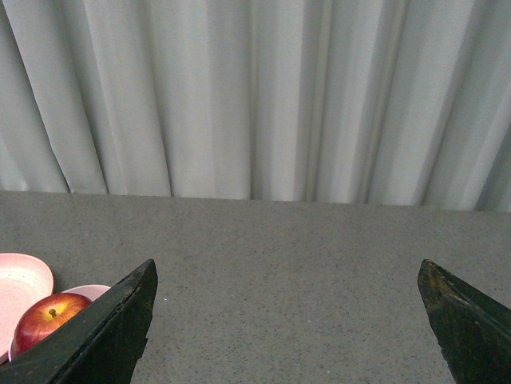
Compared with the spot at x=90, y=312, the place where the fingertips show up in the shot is higher.
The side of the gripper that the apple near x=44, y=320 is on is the left.
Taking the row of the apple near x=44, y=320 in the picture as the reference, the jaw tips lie above it.
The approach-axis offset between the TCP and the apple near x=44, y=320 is 13.4 centimeters.
